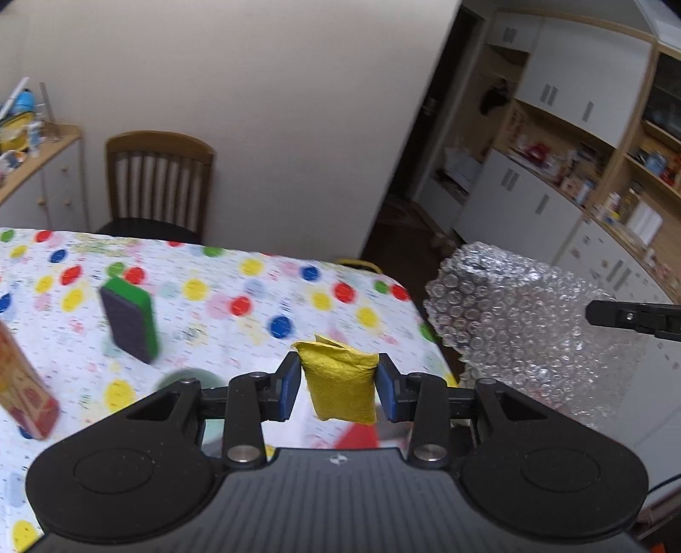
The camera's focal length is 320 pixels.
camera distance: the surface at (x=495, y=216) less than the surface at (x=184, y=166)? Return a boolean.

false

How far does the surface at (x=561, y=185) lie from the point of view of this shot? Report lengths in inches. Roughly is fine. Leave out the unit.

69

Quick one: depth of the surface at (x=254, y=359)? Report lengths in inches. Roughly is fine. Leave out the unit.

16

